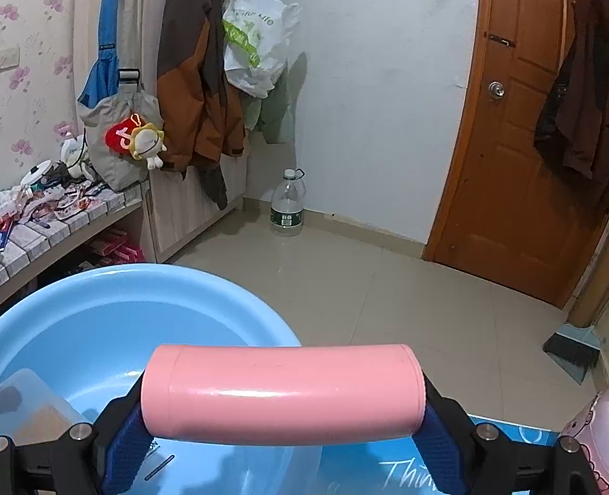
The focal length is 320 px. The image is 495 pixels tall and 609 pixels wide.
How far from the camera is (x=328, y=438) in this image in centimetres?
8.1

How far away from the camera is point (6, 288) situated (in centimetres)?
53.4

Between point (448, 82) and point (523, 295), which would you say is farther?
point (523, 295)

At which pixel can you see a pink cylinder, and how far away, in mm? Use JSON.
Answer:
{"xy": [282, 397], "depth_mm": 81}

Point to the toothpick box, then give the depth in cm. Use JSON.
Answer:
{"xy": [24, 410], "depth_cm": 12.2}

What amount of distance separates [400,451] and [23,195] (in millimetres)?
1098

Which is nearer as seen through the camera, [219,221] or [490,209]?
[490,209]

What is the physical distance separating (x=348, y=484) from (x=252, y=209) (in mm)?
1634

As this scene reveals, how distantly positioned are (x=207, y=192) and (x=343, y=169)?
642 mm

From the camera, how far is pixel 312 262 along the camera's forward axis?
1.414m

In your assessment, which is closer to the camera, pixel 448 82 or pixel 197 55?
pixel 197 55

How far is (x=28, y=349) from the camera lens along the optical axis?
0.174m

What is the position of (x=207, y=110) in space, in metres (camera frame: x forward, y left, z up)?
(0.900, 0.293, 0.431)

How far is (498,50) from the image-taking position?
3.152 feet

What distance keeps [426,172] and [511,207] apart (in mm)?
437

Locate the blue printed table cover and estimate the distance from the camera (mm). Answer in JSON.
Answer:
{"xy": [413, 483], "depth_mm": 194}

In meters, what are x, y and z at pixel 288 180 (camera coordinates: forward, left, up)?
(1.483, 0.073, 0.316)

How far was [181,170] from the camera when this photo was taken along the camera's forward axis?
3.157 ft

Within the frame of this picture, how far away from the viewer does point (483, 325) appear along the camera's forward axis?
117.3 centimetres

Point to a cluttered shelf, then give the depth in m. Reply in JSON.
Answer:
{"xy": [35, 216], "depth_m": 0.698}

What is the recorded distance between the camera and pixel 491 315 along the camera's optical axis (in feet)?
4.053
